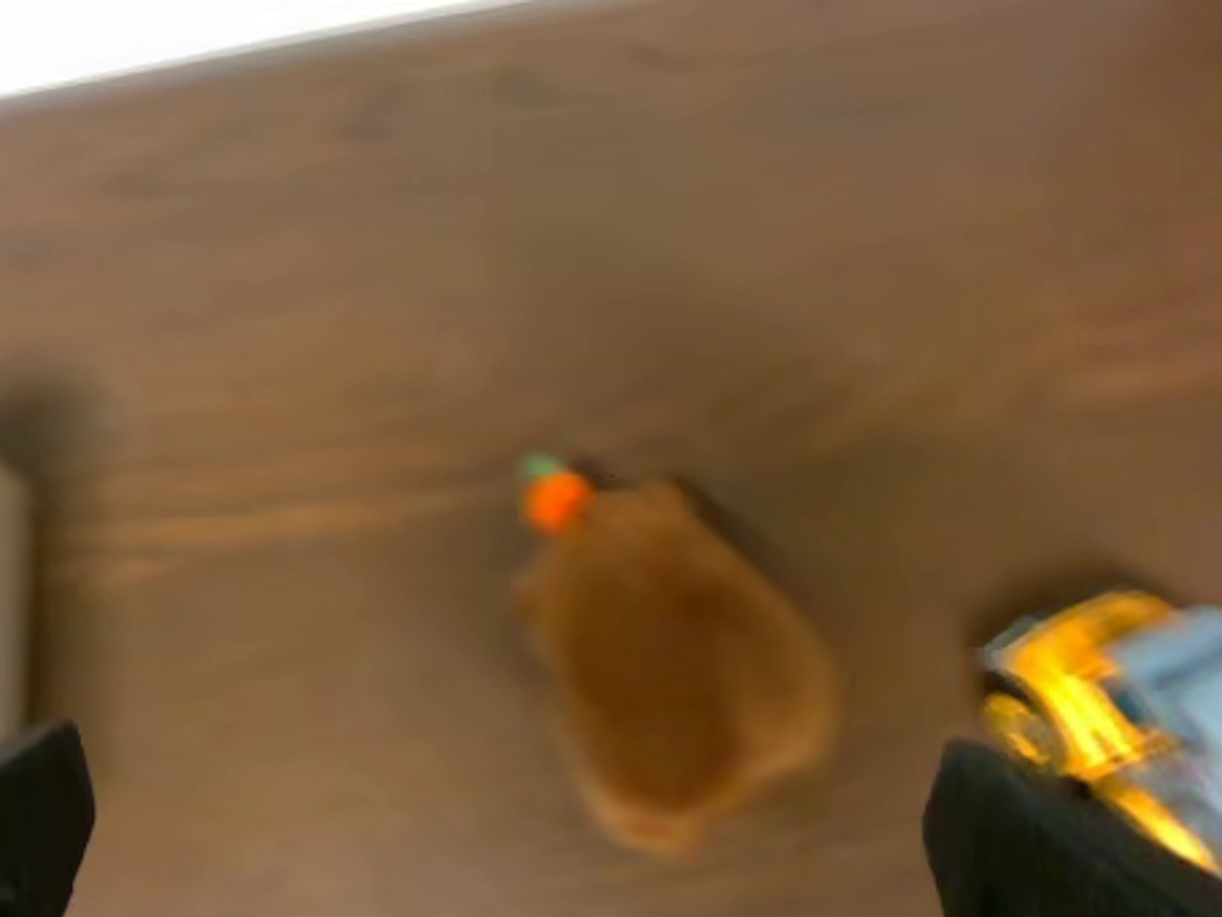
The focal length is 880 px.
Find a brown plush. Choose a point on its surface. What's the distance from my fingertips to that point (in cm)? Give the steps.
Where the fingertips would meet: at (500, 803), depth ≈ 9.5 cm
Brown plush: at (691, 664), depth ≈ 25.4 cm
Forward = object depth − fingertip depth = 25.4 − 9.5 = 15.9 cm
Right of the fingertips ≈ 5.5 cm
Down from the fingertips ≈ 1.8 cm
Straight-line distance = √(forward² + right² + down²) = √(15.9² + 5.5² + 1.8²) = 16.9 cm
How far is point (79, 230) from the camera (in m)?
0.467
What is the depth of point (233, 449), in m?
0.389
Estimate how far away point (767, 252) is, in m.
0.413
